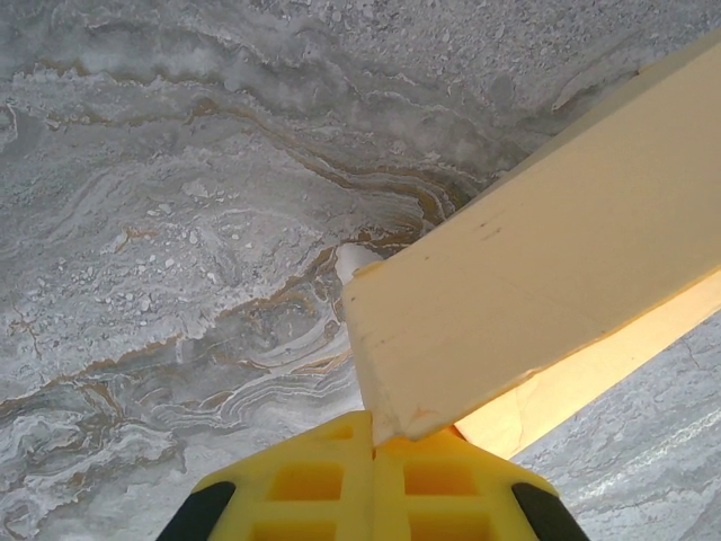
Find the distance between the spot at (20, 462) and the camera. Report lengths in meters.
approx. 0.212 m
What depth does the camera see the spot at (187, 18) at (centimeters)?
approx. 17.6 cm
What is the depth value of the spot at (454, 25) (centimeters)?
approx. 18.2 cm
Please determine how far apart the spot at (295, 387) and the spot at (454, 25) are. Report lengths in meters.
approx. 0.175 m
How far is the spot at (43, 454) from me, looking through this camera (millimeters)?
approx. 212 mm
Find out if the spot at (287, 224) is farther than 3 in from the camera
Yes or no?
yes
